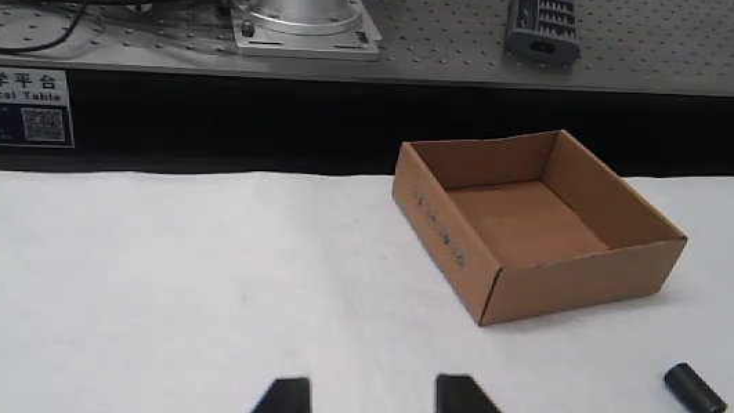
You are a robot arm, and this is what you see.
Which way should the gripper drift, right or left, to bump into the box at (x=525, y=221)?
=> right
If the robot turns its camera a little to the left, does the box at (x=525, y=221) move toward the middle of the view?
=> no
